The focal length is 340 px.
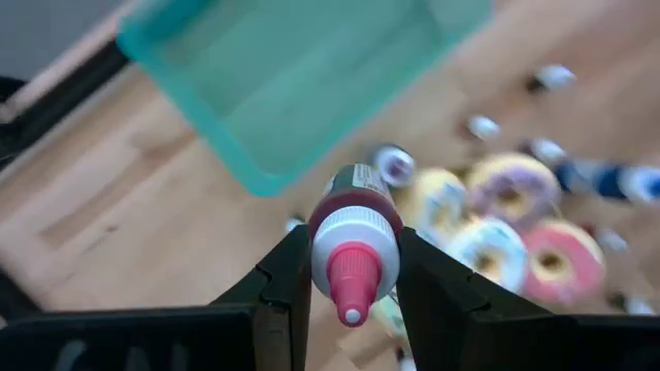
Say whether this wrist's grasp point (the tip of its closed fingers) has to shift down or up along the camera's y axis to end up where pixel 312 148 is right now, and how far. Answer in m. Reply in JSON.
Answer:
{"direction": "up", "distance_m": 0.059}

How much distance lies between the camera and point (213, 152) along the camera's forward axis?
337 millimetres

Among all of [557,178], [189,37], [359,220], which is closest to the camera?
[359,220]

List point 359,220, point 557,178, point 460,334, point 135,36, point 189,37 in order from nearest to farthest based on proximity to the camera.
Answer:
point 460,334 < point 359,220 < point 135,36 < point 189,37 < point 557,178

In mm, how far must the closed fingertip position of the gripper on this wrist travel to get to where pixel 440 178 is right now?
207

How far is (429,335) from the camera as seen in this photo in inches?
2.98

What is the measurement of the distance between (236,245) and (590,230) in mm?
382

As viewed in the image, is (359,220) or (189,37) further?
(189,37)

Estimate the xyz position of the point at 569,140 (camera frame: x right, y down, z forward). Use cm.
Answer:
(25.3, -5.1, 35.2)

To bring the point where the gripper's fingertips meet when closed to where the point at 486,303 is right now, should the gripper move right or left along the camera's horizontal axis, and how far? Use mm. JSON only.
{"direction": "right", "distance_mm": 19}

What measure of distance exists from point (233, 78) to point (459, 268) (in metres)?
0.308

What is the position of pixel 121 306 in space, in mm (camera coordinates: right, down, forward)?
(-223, 125, 349)

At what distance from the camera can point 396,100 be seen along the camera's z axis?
339mm

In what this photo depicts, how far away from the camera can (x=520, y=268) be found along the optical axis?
0.308 metres

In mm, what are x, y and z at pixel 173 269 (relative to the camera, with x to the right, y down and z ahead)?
(-166, 85, 348)

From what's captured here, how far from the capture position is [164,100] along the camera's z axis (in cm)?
32.9

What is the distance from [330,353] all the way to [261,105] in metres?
0.278

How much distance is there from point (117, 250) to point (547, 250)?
1.422 feet

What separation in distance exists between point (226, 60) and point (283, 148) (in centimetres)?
10.2

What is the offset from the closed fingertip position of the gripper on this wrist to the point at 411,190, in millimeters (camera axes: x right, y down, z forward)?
(59, -17, 181)

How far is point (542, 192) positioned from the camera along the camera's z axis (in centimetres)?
30.0

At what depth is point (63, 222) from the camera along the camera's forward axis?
1.106ft

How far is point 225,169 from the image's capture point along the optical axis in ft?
1.114

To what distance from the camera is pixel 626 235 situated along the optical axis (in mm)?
369

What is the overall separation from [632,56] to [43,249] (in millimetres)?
640

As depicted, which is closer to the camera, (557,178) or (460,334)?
(460,334)

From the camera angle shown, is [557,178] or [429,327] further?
[557,178]
